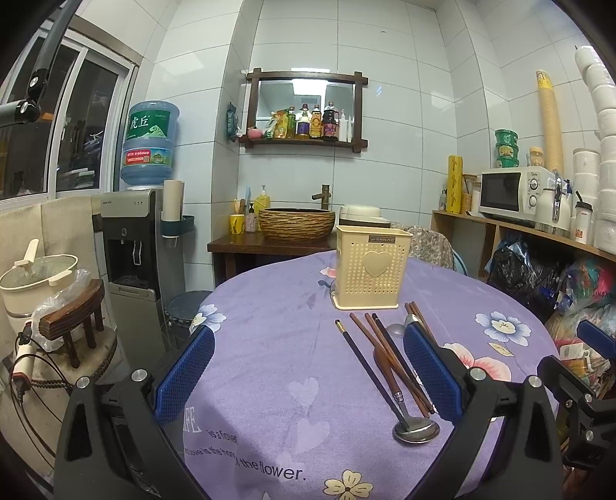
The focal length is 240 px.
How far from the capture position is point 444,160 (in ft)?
4.384

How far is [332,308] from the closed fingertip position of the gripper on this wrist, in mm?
330

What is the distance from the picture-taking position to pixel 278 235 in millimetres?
1065

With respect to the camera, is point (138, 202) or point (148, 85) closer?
point (138, 202)

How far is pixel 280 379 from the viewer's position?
25.9cm

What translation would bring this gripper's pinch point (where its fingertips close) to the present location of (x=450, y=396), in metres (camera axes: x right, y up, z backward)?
(0.049, -0.013, 0.071)

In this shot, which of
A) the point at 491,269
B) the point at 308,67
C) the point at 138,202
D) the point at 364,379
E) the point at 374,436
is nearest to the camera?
the point at 374,436

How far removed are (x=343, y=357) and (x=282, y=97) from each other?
1.524 meters

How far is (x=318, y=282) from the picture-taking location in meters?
0.573

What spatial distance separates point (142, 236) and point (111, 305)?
17.24 inches

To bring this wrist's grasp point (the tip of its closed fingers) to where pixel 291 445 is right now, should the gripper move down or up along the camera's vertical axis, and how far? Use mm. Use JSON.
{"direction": "down", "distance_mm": 138}

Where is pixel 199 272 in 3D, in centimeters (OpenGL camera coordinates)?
(-55.2, -7.4, -110.3)

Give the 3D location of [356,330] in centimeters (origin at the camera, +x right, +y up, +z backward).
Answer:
(8.0, -12.1, -37.5)

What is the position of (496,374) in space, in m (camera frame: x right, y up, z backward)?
(0.275, -0.170, -0.231)

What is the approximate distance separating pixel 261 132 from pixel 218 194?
0.474 metres

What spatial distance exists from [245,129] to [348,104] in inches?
26.47

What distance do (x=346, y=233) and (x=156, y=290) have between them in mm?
863

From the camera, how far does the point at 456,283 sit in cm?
58.7

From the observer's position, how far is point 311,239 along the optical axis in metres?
1.079

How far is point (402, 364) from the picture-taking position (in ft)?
0.934

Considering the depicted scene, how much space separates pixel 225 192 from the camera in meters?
1.197

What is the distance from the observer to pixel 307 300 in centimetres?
47.7

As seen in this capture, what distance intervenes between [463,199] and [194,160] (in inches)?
59.08

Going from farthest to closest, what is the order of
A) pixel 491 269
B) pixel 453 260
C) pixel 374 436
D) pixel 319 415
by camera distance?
pixel 453 260, pixel 491 269, pixel 319 415, pixel 374 436

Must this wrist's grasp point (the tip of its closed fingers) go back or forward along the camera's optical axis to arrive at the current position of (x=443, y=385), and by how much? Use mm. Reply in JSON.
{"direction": "back", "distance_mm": 65}

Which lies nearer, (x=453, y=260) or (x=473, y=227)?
(x=453, y=260)

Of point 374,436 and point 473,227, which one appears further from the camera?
point 473,227
